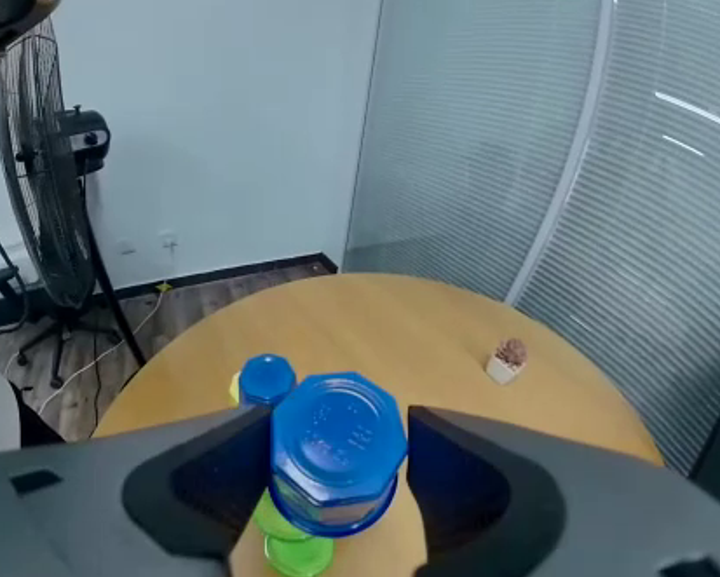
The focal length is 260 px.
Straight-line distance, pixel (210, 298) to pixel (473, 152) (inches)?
65.8
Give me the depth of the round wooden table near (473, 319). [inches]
23.9
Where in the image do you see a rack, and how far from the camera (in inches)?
Not in frame
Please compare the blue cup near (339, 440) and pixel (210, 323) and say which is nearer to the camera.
blue cup near (339, 440)
